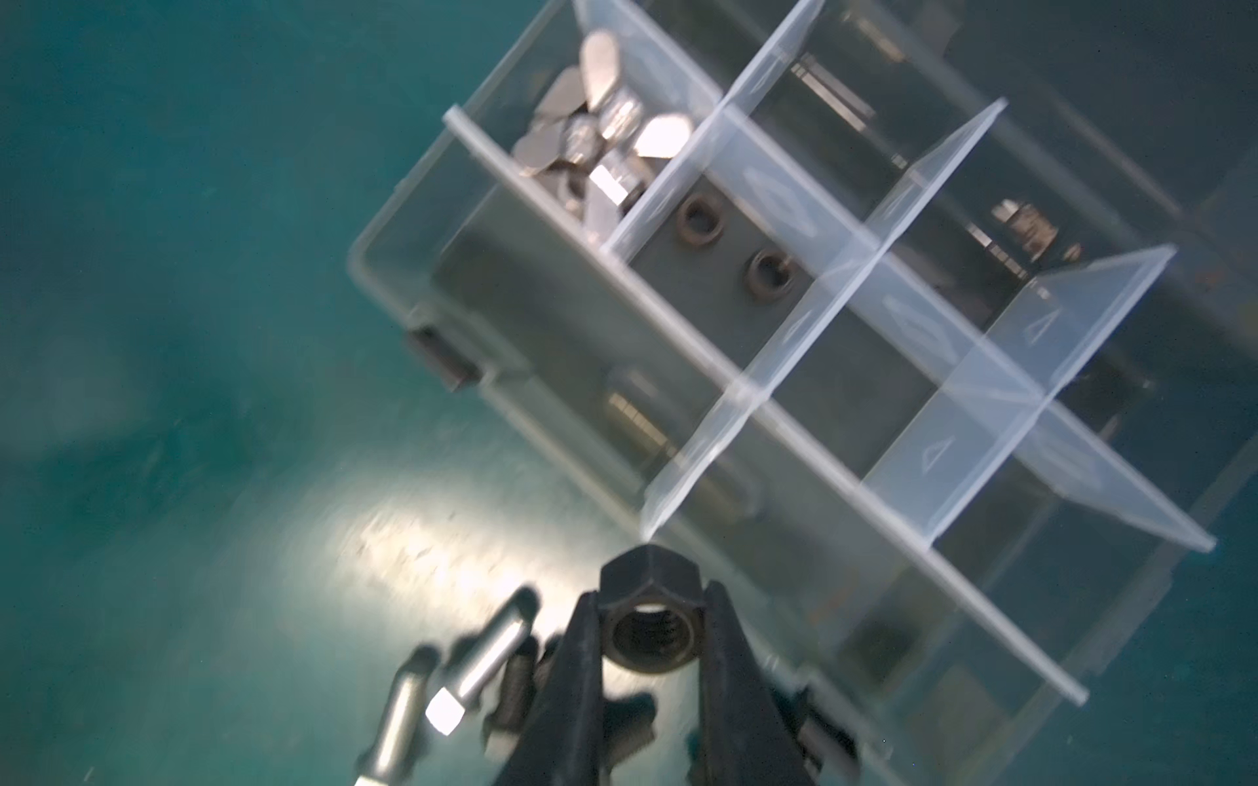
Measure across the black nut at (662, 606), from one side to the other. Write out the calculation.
Physical span ≈ 1.9 cm
Edges: (600, 613), (703, 603)
Apparent span = √((703 − 600)² + (613 − 603)²) = 103 px
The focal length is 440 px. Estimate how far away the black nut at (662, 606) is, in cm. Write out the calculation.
Depth = focal length × physical span / apparent span = 440 × 1.9 / 103 = 8.1 cm
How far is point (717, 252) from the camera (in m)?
0.20
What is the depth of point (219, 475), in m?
0.21
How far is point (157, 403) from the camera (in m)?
0.21
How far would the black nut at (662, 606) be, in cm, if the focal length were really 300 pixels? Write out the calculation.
Depth = focal length × physical span / apparent span = 300 × 1.9 / 103 = 5.5 cm
